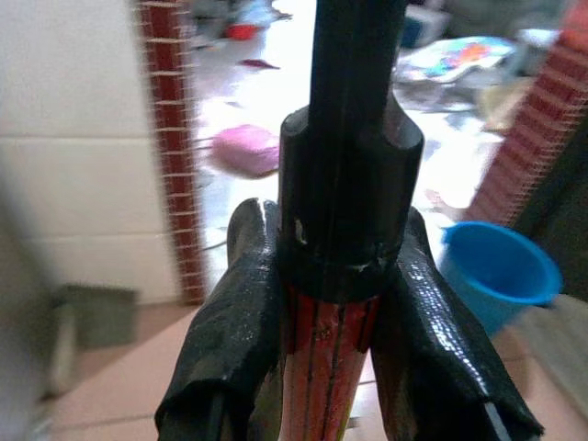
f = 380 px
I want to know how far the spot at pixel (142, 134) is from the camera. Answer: From the lens, the spot at pixel (142, 134) is about 67.9 centimeters away.
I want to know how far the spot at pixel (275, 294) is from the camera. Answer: From the lens, the spot at pixel (275, 294) is about 6.7 centimeters away.
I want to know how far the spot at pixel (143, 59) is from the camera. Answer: From the lens, the spot at pixel (143, 59) is about 58.1 centimeters away.
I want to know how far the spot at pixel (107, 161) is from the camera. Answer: From the lens, the spot at pixel (107, 161) is about 70.8 centimeters away.
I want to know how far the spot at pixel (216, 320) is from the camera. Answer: From the lens, the spot at pixel (216, 320) is about 6.0 centimeters away.
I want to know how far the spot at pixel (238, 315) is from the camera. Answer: From the lens, the spot at pixel (238, 315) is about 6.0 centimeters away.
